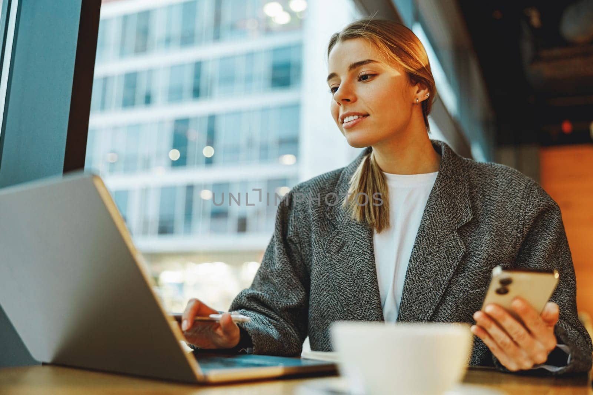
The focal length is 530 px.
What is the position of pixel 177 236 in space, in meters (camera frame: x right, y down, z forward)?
(-3.30, 1.09, 14.60)

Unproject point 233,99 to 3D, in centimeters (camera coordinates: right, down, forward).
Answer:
(-160, -249, 1343)

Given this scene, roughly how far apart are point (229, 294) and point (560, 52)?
34.1ft

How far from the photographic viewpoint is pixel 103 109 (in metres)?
15.1

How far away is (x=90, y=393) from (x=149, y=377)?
0.09m

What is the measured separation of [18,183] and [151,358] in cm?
59

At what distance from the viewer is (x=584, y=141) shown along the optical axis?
4.38 meters

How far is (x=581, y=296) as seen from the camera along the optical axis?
4.14 metres

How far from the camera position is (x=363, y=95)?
119cm

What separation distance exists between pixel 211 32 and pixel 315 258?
13923 mm

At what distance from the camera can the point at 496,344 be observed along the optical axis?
0.65m

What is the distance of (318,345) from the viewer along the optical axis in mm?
1129

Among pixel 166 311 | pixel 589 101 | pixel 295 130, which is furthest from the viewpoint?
pixel 295 130

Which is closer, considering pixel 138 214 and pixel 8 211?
pixel 8 211

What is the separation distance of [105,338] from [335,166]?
2.56m

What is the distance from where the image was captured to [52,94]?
97 cm

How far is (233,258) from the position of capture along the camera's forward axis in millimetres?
14070

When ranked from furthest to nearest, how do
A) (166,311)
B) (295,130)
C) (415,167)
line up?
(295,130)
(415,167)
(166,311)

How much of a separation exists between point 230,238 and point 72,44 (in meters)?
13.1

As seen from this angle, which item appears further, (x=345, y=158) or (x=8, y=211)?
(x=345, y=158)

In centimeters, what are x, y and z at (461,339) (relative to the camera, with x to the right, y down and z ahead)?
(12, 10, 38)

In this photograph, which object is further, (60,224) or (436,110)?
(436,110)

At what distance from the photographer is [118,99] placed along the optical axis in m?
14.9
